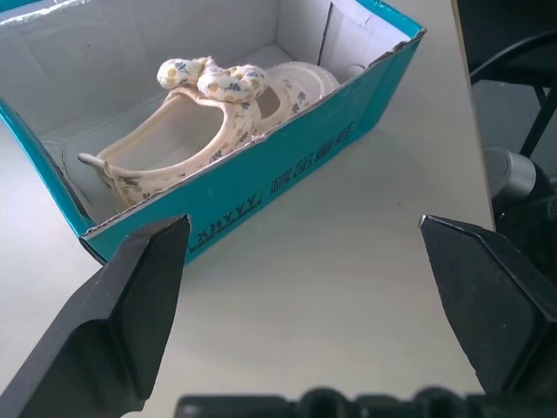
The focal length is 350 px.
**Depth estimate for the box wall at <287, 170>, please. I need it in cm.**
22.4 cm.

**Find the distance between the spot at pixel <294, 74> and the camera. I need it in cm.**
24.5 cm.

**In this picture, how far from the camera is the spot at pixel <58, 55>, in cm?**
21.0 cm.

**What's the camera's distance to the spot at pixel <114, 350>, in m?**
0.061 m.

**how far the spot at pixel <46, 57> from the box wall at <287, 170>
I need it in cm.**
16.3 cm.

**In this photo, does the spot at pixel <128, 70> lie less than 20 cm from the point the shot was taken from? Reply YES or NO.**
NO.

